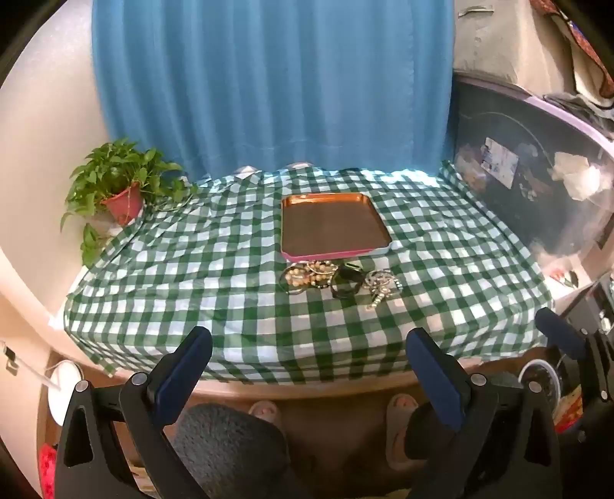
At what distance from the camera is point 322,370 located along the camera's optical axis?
0.409 m

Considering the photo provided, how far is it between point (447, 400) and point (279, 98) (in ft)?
2.658

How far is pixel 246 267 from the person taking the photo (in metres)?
0.495

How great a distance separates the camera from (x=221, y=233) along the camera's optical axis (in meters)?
0.574

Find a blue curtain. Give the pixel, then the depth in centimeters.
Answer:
(269,77), 55.5 centimeters

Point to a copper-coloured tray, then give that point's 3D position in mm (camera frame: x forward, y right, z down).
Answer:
(333, 200), at (672, 74, -173)

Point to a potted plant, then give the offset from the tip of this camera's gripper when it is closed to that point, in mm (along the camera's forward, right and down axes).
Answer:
(123, 192), offset (405, -563, -240)

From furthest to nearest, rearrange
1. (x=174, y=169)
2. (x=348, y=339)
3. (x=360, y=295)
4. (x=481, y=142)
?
(x=174, y=169) > (x=481, y=142) > (x=360, y=295) > (x=348, y=339)

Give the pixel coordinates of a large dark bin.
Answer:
(537, 180)

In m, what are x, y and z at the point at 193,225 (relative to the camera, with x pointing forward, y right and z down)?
(0.605, -0.322, -0.095)

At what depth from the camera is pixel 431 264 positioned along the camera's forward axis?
1.549 ft

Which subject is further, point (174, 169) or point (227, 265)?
point (174, 169)

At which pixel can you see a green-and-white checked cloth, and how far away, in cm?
[192,276], 47.9 cm

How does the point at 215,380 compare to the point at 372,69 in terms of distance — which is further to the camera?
the point at 372,69

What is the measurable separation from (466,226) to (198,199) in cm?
83.6

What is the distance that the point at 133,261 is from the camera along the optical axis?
0.512m

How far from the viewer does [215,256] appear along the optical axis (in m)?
0.518

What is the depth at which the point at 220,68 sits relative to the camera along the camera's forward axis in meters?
0.525

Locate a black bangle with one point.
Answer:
(345, 284)

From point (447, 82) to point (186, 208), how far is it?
0.943m

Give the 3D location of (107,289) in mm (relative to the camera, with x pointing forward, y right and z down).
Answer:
(448, -526, 78)

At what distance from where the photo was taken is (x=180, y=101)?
55.9 centimetres

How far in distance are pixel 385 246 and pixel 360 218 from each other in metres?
0.119
